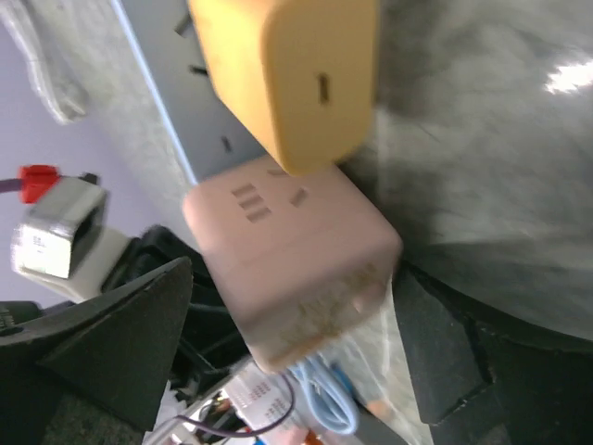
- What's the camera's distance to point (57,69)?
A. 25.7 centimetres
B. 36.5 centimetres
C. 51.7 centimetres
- C
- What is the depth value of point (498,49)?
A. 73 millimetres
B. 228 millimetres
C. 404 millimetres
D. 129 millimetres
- A
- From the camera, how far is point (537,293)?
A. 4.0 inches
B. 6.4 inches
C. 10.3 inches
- A
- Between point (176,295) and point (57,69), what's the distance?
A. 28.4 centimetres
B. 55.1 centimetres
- B
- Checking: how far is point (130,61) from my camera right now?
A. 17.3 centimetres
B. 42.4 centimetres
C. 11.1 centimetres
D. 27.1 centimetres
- D
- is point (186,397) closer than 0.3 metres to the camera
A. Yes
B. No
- B
